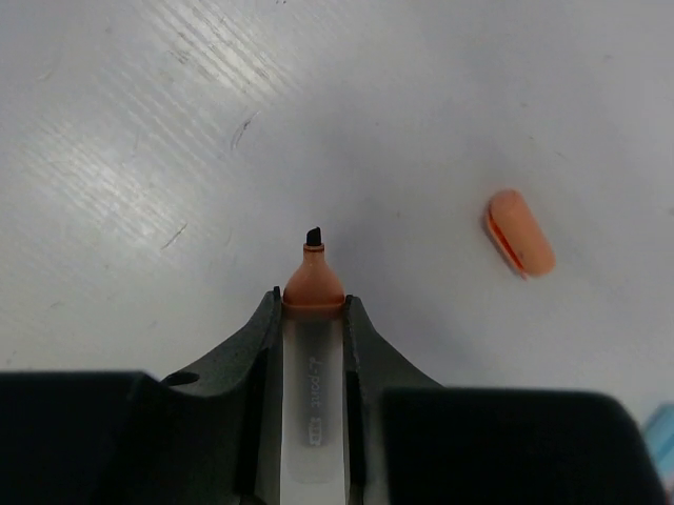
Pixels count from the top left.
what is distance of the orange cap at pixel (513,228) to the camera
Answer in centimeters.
18.9 cm.
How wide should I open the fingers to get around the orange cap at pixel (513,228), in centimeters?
2.0 cm.
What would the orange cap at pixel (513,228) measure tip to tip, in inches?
1.7 in.
